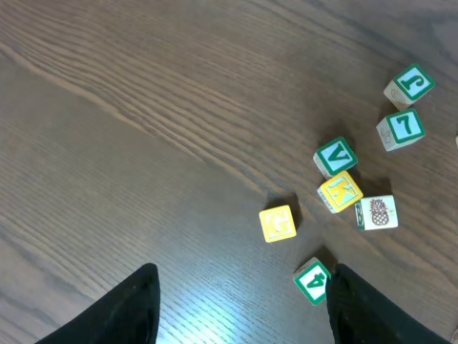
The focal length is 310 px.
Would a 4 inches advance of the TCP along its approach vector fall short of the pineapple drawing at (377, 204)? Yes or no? Yes.
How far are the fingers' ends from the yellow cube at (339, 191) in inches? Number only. 8.7
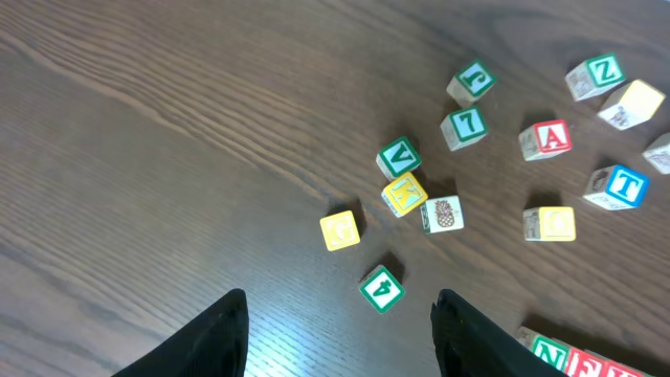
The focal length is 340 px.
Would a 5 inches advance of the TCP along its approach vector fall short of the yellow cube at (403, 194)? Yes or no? Yes.
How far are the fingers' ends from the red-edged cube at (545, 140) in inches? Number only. 11.7
